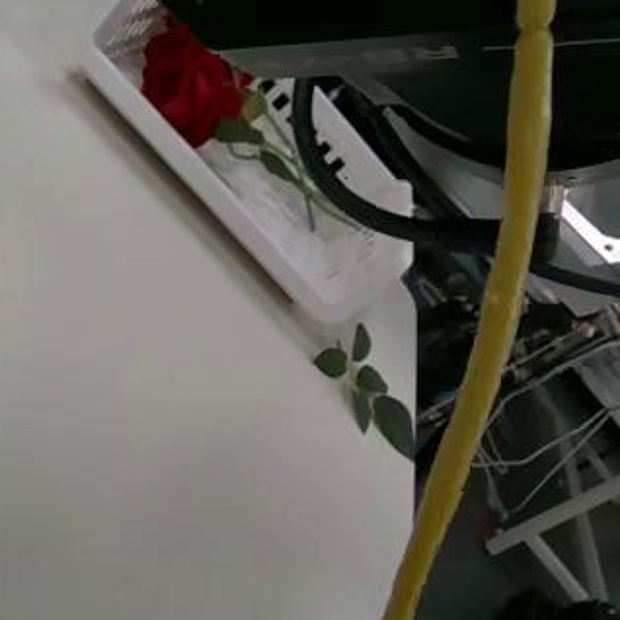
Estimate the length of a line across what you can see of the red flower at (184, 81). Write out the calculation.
True span ~ 10.9 cm
Endpoints: (145, 48), (226, 116)
Span in pixels = sqrt((226 - 145)**2 + (116 - 48)**2) = 106 px
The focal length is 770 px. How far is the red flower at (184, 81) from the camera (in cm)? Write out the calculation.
Distance = focal length * true span / span in pixels = 770 * 10.9 / 106 = 79.2 cm
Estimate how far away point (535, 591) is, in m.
2.510
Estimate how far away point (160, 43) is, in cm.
78.9
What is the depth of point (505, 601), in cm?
268.1
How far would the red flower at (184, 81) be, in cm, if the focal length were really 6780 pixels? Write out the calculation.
Distance = focal length * true span / span in pixels = 6780 * 10.9 / 106 = 697.2 cm
